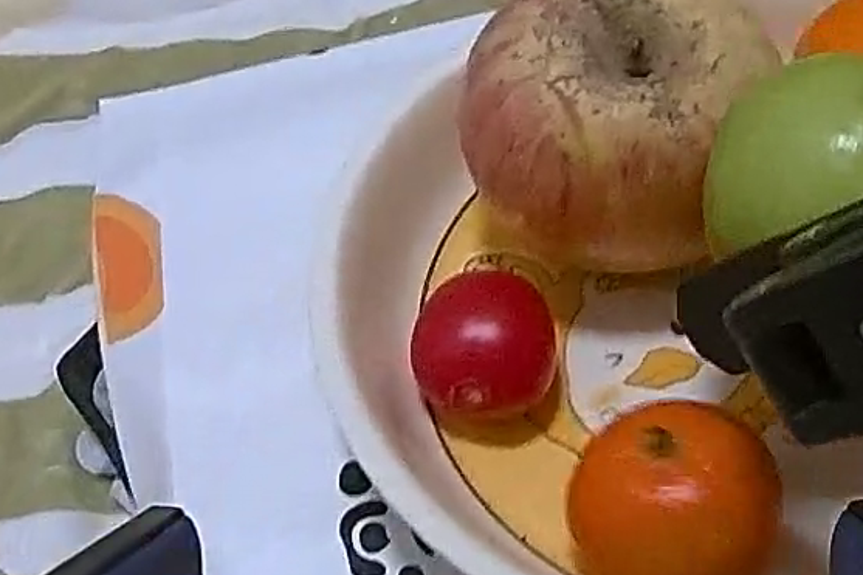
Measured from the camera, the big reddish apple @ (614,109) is 9.0 inches away.
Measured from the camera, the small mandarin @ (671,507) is 7.8 inches away.
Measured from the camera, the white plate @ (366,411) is 8.5 inches away.
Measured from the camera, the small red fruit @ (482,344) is 9.2 inches away.
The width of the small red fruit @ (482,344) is 1.2 inches.
